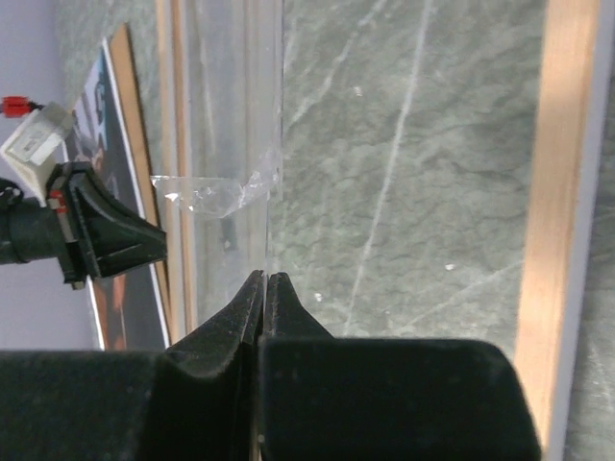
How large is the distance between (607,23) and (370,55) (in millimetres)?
107

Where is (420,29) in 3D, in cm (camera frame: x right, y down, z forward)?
(5.4, -9.7, 20.3)

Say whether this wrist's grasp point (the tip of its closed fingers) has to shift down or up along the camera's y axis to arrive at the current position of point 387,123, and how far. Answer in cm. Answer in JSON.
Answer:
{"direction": "up", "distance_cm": 7.5}

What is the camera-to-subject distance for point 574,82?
0.523ft

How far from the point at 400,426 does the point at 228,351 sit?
2.04 inches

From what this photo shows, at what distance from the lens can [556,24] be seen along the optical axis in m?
0.161

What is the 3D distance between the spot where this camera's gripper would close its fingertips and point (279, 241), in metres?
0.155

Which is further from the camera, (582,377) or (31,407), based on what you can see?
(582,377)

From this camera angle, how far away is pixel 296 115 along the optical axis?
0.274 metres

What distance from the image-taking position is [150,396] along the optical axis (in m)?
0.032

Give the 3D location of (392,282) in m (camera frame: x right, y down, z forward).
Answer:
(0.046, 0.029, 0.232)

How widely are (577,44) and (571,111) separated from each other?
24 millimetres

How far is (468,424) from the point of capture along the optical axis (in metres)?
0.030

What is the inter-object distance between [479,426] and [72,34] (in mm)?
785

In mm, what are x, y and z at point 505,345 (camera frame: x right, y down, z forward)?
(88, 51, 190)

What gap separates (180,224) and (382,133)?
261mm

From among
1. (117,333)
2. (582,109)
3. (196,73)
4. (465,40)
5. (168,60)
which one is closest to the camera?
(582,109)

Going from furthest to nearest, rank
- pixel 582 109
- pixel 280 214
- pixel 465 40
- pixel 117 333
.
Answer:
pixel 117 333
pixel 280 214
pixel 465 40
pixel 582 109

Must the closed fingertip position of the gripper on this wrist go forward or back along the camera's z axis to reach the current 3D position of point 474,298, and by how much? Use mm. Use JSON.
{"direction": "forward", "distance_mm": 50}

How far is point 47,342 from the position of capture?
71.8cm

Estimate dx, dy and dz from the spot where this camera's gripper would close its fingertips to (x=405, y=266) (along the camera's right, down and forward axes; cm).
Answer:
(6.5, 0.1, 7.6)

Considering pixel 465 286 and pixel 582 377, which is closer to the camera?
pixel 582 377

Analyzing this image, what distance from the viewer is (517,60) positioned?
0.569ft

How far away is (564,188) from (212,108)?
27.6 cm

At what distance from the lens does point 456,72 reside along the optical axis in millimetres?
192

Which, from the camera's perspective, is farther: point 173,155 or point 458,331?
point 173,155

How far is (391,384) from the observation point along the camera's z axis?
3.2 centimetres
